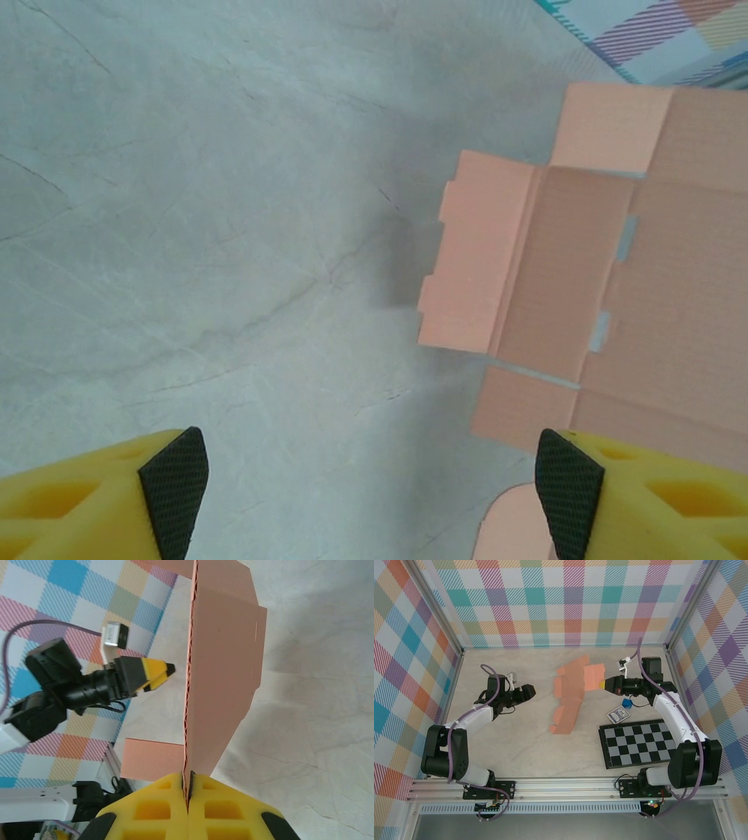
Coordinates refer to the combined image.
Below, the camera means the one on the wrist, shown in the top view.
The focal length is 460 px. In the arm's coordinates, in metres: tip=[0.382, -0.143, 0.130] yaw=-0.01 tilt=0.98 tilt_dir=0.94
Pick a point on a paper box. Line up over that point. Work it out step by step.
Paper box: pixel (585, 292)
Going straight down, the gripper lands at: (178, 439)
Offset right in the picture ≈ 0.132 m
Offset up in the picture ≈ 0.058 m
Picture right, in the arm's axes = (cos(yaw), sin(yaw)) = (cos(-0.01), sin(-0.01)) = (1.000, -0.010)
Picture up, in the arm's axes = (-sin(yaw), cos(yaw)) = (0.010, 1.000)
Move = offset right · picture right + offset up · picture up = 0.132 · (1.000, -0.010) + 0.058 · (0.010, 1.000) = (0.133, 0.057) m
Goal = tip + move = (0.382, -0.143) + (0.133, 0.057) = (0.515, -0.086) m
Length of the move = √(0.133² + 0.057²) = 0.145 m
Lined up already (within 0.02 m)? 0.145 ≥ 0.02, so no
